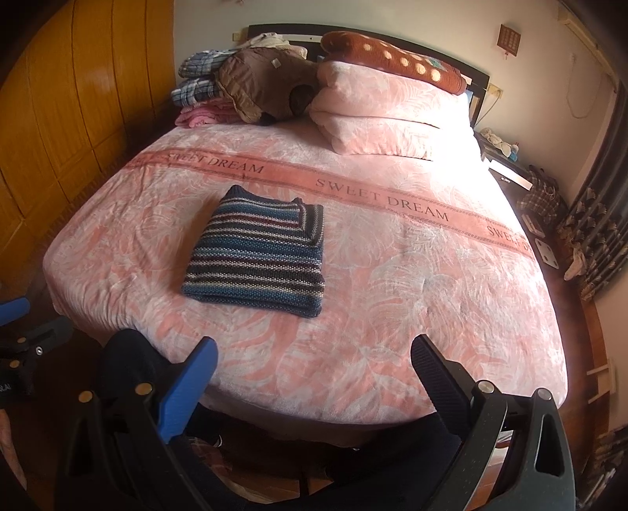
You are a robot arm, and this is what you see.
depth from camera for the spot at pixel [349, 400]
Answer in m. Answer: 0.334 metres
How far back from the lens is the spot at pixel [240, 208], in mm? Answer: 475 millimetres
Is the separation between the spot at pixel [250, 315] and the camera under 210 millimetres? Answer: nope
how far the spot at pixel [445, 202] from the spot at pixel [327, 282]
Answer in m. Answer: 0.546 metres
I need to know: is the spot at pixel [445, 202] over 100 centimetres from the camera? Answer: nope
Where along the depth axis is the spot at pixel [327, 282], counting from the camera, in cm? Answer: 46.8 centimetres
